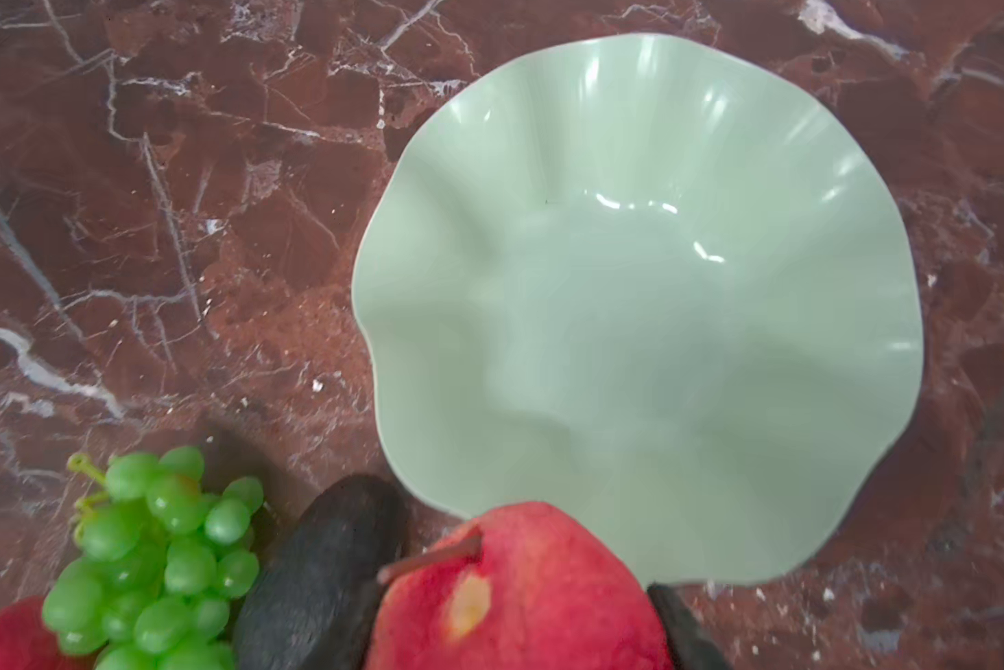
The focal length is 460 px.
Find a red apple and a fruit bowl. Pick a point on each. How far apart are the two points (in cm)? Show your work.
Red apple: pixel (519, 644), depth ≈ 6.6 cm
Fruit bowl: pixel (638, 298), depth ≈ 24.5 cm
Offset in the image plane ≈ 9.0 cm
Depth offset = 24.5 - 6.6 = 17.9 cm
Straight-line distance = √(offset in the image plane² + depth offset²) = √(9.0² + 17.9²) = 20.0 cm
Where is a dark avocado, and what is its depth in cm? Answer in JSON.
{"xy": [345, 538], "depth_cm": 18.9}
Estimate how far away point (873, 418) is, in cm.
17.1
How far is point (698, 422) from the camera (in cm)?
22.4
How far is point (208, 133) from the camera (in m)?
0.31
